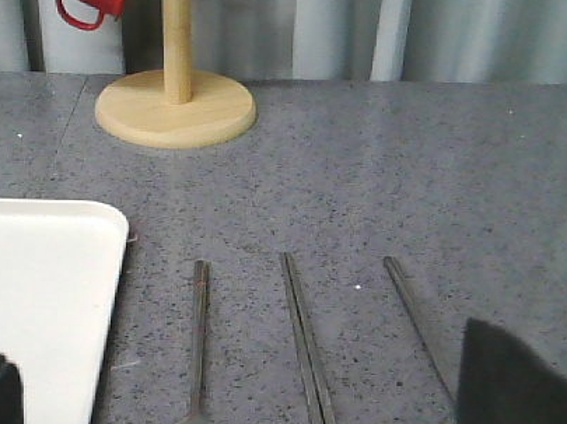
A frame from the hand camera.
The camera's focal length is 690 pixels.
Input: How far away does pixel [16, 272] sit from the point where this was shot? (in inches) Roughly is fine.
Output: 17 in.
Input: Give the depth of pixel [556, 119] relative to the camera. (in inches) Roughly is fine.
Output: 27 in.
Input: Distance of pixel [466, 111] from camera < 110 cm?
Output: Yes.
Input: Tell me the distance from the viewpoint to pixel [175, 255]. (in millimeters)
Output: 461 mm.
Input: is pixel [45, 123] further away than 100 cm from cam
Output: No.
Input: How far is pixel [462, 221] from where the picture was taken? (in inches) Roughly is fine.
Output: 21 in.
